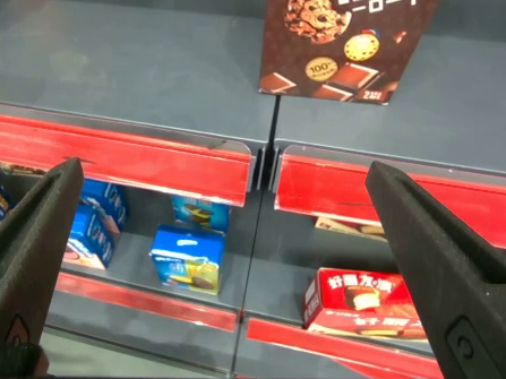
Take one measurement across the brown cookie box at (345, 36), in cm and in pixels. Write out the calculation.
Actual span ≈ 9.0 cm
Endpoints: (264, 31), (417, 42)
Apparent span = √((417 − 264)² + (42 − 31)²) = 153 px
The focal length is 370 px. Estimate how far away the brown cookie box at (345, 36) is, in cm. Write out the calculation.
Distance = focal length × actual span ÷ apparent span = 370 × 9.0 ÷ 153 = 21.8 cm
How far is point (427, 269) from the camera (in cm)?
9.1
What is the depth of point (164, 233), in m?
0.529
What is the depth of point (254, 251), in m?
0.649
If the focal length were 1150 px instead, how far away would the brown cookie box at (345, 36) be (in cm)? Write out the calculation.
Distance = focal length × actual span ÷ apparent span = 1150 × 9.0 ÷ 153 = 67.6 cm
